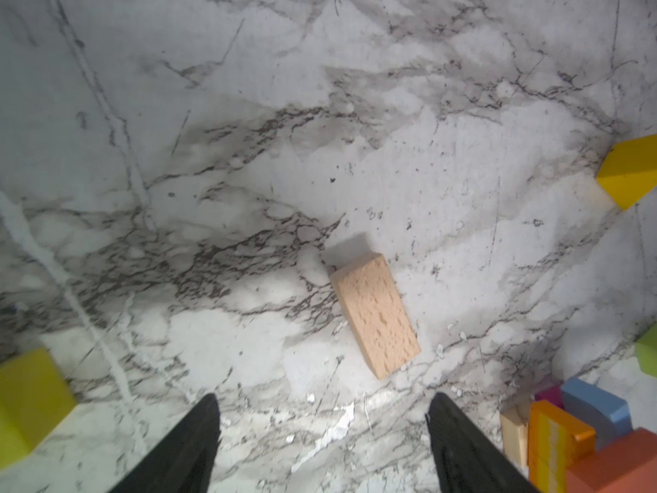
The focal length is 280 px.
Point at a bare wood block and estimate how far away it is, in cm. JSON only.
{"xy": [364, 284], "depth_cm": 14.3}
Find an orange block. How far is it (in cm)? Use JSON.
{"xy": [561, 437], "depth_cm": 16.1}
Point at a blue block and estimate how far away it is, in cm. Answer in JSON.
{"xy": [594, 406], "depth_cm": 16.7}
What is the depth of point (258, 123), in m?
0.136
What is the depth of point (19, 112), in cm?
11.2
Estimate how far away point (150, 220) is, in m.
0.127
